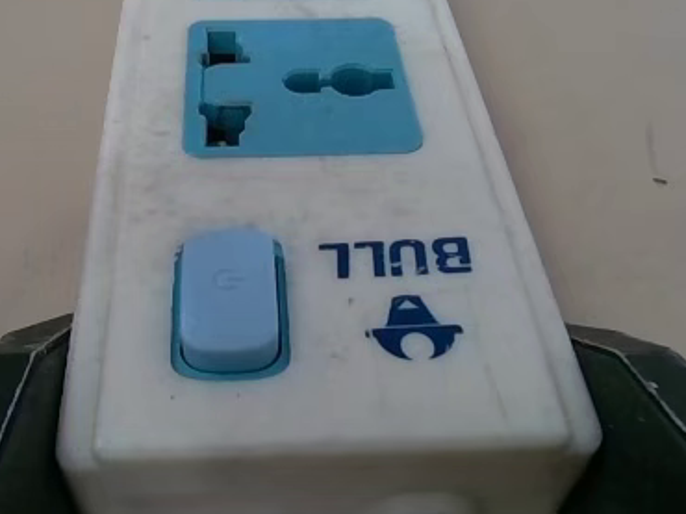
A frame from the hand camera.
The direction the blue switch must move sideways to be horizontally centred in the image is right.
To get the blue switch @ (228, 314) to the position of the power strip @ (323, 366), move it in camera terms 10 millimetres right, 5 millimetres down and 1 millimetre back.
